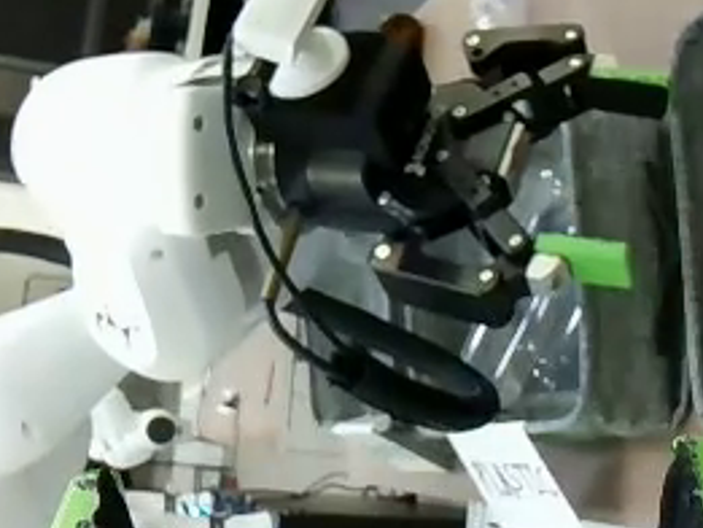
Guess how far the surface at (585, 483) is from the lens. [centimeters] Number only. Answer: 66
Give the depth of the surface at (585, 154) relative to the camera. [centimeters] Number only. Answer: 57
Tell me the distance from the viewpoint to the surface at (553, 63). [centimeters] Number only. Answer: 38
